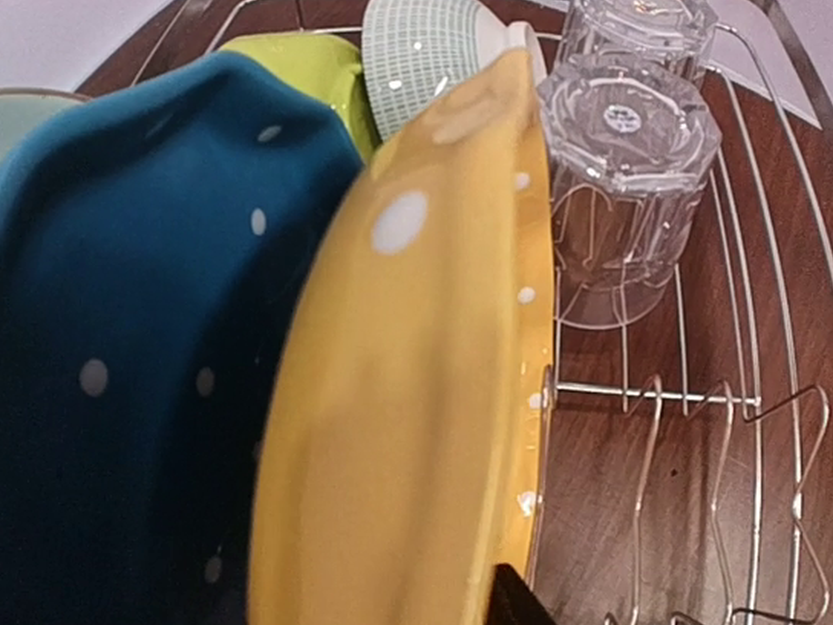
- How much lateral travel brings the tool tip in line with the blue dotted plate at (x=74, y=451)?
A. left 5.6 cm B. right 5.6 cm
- A
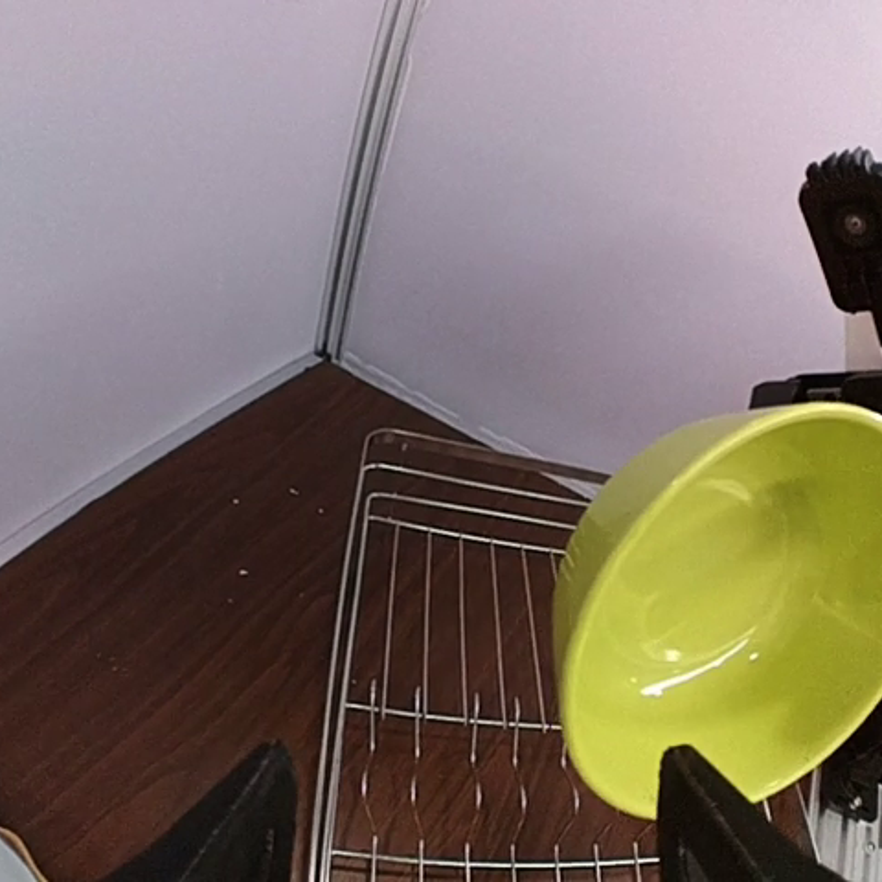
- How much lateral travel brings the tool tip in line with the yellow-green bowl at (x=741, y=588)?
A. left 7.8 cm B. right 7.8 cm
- B
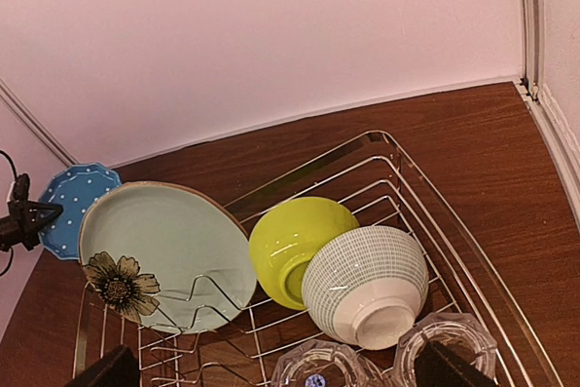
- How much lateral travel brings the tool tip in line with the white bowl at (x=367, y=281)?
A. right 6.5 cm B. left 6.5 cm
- A
